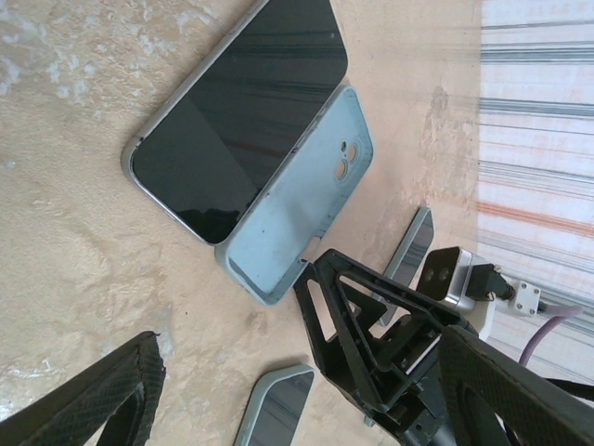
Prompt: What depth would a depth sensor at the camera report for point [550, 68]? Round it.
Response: 0.45 meters.

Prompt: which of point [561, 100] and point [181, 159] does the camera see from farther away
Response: Point [561, 100].

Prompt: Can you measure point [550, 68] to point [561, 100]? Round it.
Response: 0.05 meters.

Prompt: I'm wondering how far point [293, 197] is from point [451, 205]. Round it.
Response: 0.42 meters.

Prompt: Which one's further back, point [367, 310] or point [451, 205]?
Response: Point [451, 205].

